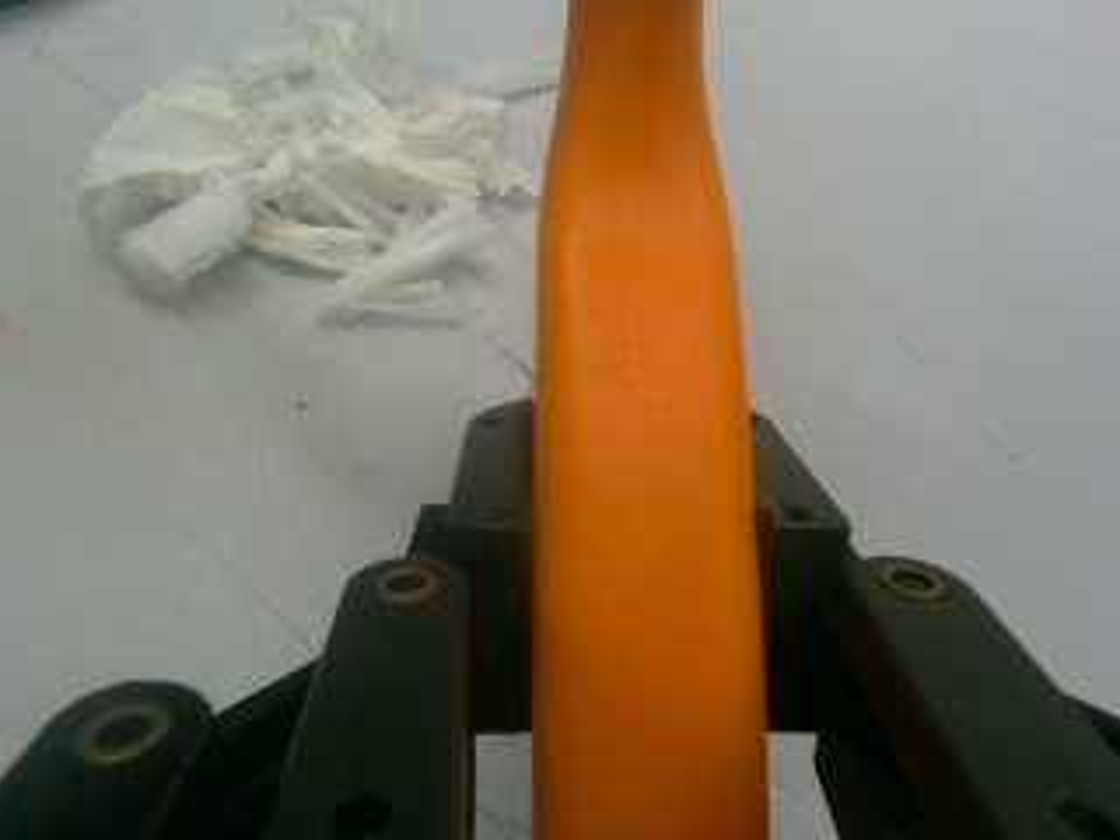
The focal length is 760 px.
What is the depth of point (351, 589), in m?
0.072
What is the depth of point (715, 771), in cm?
7.0
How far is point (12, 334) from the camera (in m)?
0.240
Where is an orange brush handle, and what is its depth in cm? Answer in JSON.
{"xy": [652, 743], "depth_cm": 7.1}
